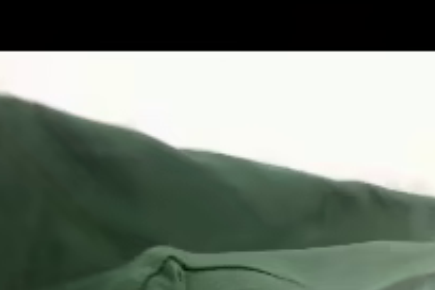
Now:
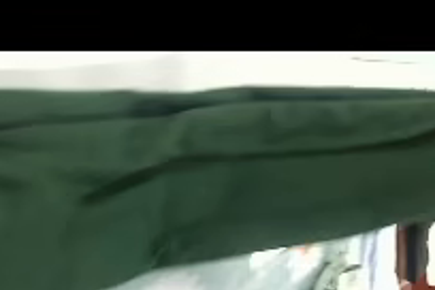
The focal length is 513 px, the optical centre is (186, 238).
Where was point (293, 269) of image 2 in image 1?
out of view
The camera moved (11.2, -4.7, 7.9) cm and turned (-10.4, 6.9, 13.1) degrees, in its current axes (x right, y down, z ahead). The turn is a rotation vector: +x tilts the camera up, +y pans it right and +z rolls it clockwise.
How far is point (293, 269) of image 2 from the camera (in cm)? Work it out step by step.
Same point in image 1: out of view, so can't triangulate
Estimated depth ≈ 66.7 cm
